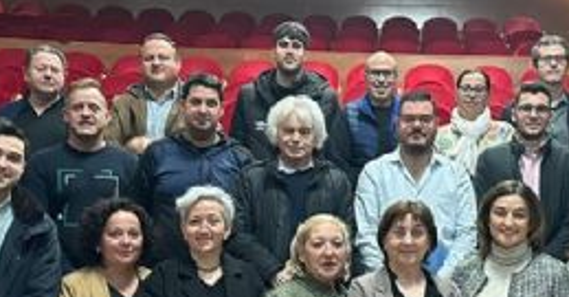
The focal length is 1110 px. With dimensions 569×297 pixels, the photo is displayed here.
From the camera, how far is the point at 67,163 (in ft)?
11.1

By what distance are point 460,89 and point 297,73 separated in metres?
0.63

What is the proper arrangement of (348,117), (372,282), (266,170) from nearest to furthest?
1. (372,282)
2. (266,170)
3. (348,117)

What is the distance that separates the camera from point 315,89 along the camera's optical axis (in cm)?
427

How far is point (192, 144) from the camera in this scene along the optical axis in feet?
11.4

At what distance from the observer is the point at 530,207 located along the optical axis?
9.58 ft

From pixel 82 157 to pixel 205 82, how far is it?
17.2 inches

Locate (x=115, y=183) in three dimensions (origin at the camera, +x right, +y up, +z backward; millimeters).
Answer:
(-506, -107, -3404)

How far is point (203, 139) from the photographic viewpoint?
11.4 ft

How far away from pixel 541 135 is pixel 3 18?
596 centimetres

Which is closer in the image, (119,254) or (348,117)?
(119,254)

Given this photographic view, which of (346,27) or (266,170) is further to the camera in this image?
(346,27)

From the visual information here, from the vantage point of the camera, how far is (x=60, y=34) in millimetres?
8318

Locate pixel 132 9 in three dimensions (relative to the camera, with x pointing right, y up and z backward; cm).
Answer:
(-137, 126, -1033)

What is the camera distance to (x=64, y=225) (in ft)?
10.9

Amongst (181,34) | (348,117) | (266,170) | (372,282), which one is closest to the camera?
(372,282)

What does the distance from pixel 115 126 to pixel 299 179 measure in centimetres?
110

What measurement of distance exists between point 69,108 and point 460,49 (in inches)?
209

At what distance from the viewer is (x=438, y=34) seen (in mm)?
9046

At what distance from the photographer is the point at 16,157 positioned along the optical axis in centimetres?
286

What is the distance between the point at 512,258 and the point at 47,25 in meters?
6.24

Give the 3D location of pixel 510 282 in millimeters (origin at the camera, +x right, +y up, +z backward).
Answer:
(596, -354, -2867)

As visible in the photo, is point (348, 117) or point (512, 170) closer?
point (512, 170)
